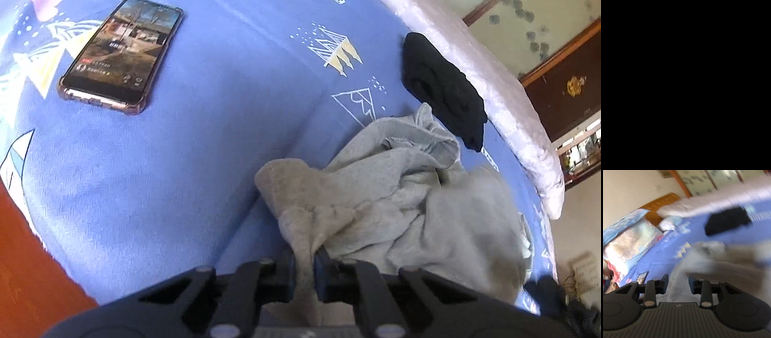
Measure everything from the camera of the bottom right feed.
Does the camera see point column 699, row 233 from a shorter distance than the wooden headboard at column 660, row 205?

Yes

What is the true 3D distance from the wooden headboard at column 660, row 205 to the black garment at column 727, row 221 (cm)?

120.9 cm

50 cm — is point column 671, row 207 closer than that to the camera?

No

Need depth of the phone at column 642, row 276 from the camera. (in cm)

Looks like 52.6 cm.

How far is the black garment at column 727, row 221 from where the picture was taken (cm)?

I'd estimate 43.7 cm.

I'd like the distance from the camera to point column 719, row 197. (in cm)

Roughly 82.4 cm from the viewpoint.

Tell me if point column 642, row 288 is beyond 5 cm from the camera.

Yes

